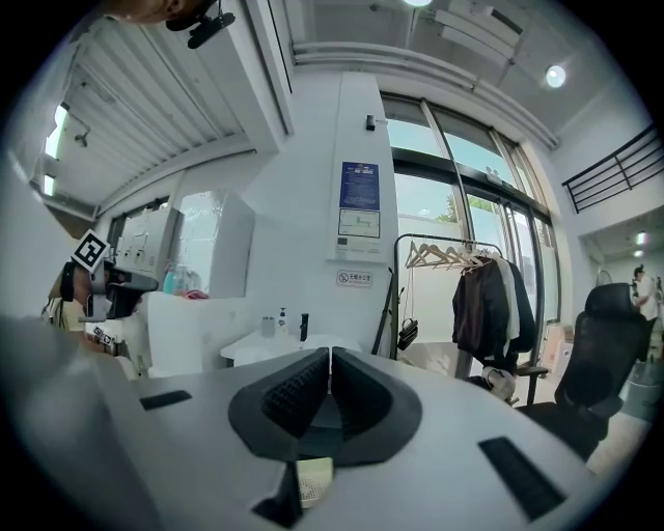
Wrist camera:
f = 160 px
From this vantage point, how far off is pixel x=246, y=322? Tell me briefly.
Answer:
The z-distance from the camera to pixel x=246, y=322 is 96.1 cm.
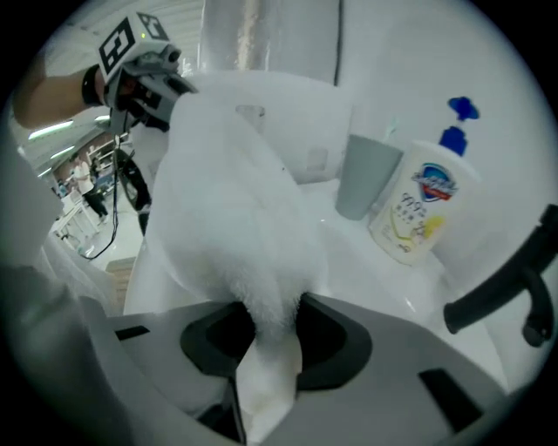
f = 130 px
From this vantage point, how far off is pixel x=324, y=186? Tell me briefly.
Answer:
The z-distance from the camera to pixel x=324, y=186 is 27.5 cm.
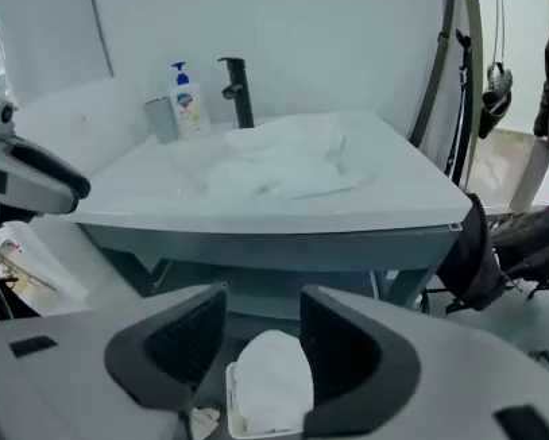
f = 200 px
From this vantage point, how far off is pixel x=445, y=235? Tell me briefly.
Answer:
The z-distance from the camera to pixel x=445, y=235 is 22.5 cm.
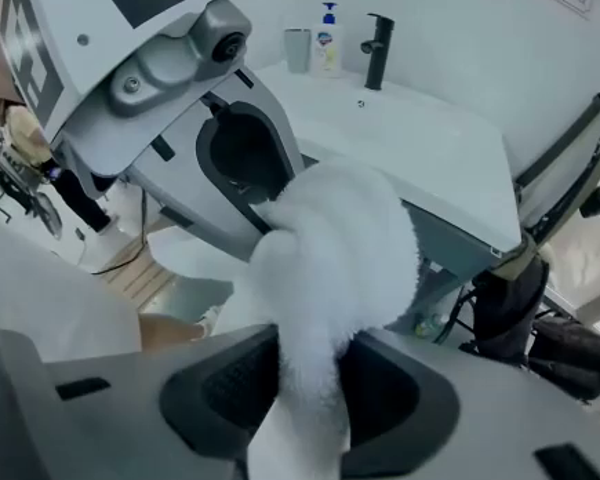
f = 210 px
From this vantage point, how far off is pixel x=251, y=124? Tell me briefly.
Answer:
The z-distance from the camera to pixel x=251, y=124 is 12.0 cm.
